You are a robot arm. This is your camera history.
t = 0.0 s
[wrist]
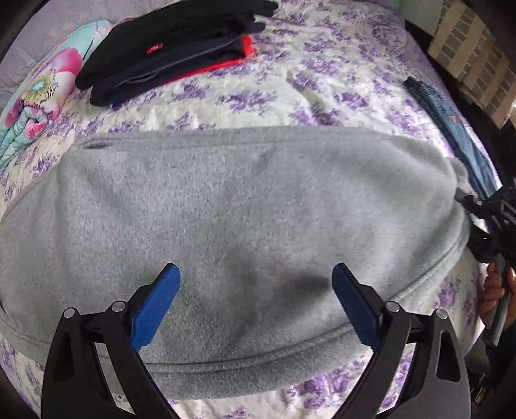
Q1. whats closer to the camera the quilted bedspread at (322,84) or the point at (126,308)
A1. The point at (126,308).

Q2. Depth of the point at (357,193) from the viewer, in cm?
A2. 14.8 cm.

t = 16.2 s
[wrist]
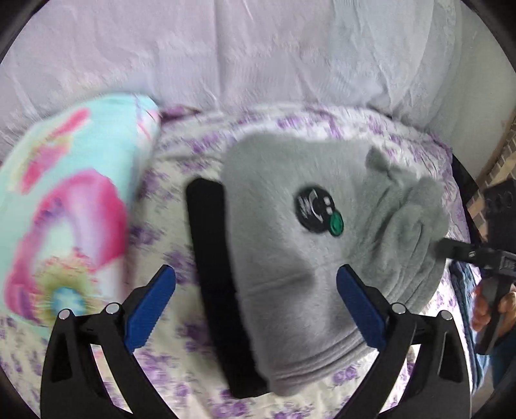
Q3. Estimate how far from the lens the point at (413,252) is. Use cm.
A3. 12.1 cm.

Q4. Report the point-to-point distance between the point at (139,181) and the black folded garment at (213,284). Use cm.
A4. 21.0 cm.

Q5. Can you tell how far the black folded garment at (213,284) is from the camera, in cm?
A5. 16.8 cm.

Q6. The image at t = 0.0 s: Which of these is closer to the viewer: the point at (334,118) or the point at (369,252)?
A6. The point at (369,252).

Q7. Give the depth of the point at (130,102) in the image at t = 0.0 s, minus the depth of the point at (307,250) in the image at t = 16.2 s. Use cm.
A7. 7.4 cm.

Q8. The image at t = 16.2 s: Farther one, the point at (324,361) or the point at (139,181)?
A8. The point at (139,181).

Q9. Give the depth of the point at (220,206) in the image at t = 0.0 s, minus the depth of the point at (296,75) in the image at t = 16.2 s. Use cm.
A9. -18.0 cm.

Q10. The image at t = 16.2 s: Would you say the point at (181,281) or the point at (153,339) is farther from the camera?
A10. The point at (181,281).

